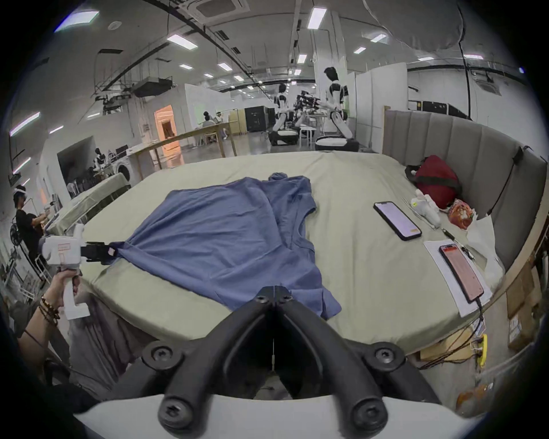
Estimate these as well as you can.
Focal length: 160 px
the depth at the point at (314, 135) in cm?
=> 330.1 cm
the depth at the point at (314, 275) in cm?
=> 25.2 cm
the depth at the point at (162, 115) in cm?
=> 529.7 cm
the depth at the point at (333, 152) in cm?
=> 102.1 cm
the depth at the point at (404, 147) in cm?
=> 68.0 cm
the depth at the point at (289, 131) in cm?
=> 346.8 cm
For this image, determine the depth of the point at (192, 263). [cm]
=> 30.6 cm
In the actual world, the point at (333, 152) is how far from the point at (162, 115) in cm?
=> 826.2 cm
